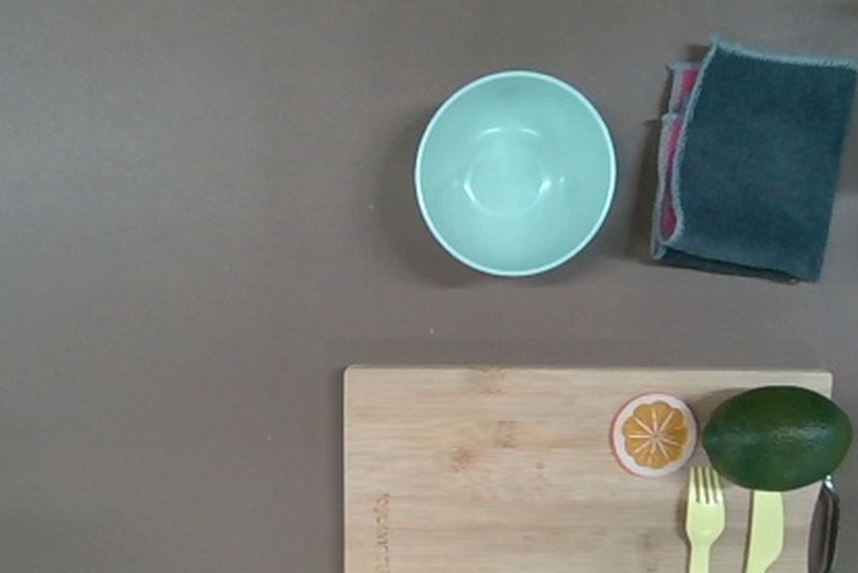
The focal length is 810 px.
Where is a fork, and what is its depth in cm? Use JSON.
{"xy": [702, 490], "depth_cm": 54.7}
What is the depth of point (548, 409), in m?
0.548
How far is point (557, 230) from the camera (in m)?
0.510
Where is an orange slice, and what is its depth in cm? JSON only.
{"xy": [657, 426], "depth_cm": 54.3}
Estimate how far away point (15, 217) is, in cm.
55.1
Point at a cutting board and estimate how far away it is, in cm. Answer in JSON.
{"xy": [505, 546], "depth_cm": 56.7}
